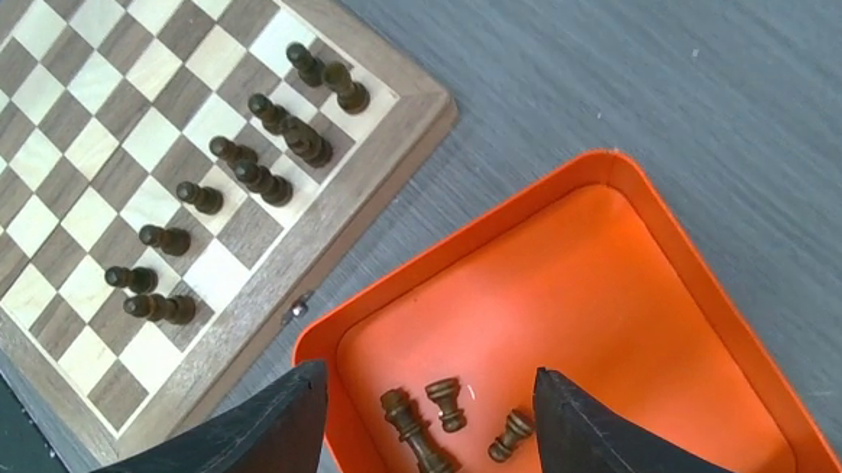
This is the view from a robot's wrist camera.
Can you tell me whether moving the gripper 10 cm forward would leave its fingertips short of the dark pawn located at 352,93?
a. No
b. Yes
b
Compared to the dark pawn, is the orange tray located at 576,279 down or up on screen?
a. up
b. down
b
The board located at 113,67: move left or right to align with the gripper?
a. right
b. left
a
Gripper needs clearance from the orange tray located at 576,279. Right or left?
a. left
b. right
a
